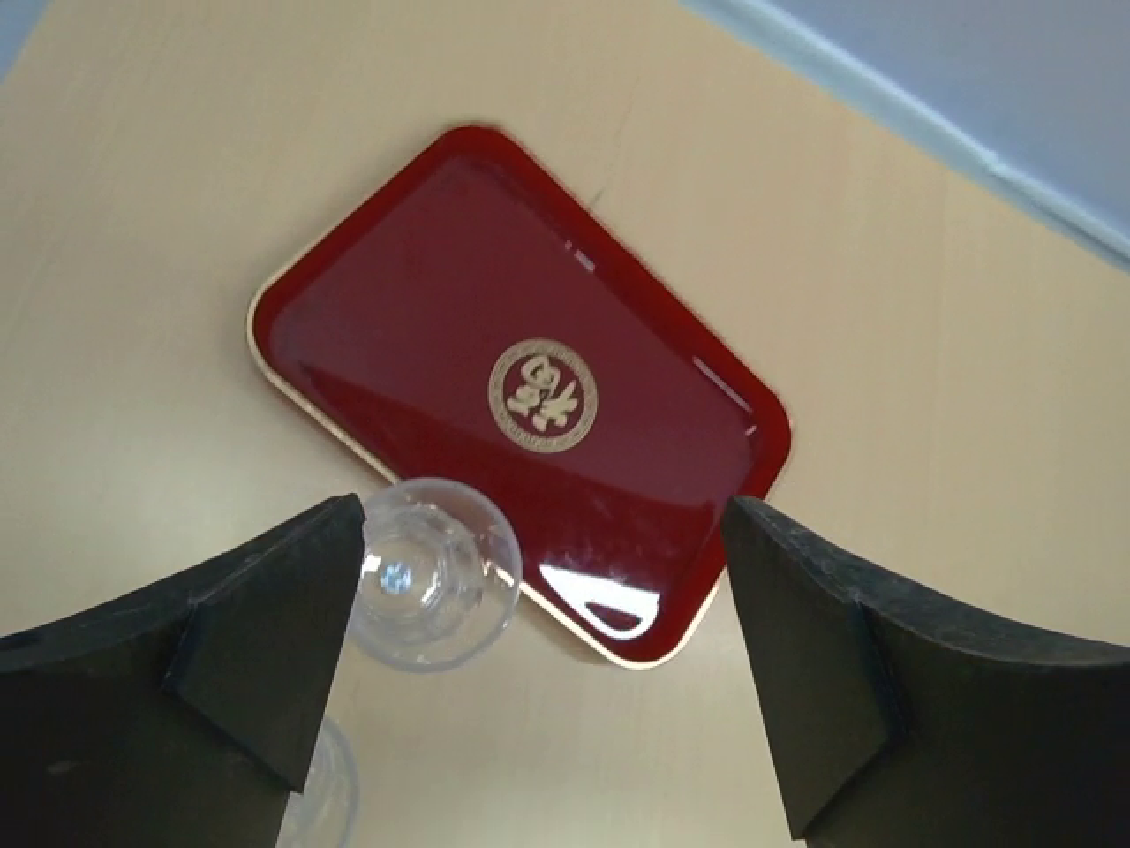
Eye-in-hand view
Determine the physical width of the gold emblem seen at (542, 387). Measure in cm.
5.5 cm wide.

